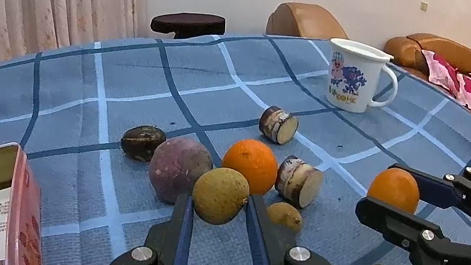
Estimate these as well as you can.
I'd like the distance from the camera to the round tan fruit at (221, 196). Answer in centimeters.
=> Its depth is about 11.5 cm.
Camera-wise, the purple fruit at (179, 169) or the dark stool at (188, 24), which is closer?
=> Going with the purple fruit.
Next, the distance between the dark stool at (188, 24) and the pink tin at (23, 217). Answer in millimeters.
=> ~2038 mm
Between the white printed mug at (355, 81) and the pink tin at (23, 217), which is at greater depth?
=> The white printed mug is more distant.
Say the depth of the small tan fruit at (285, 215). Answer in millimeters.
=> Somewhere near 177 mm.
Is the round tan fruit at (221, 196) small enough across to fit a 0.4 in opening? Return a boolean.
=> false
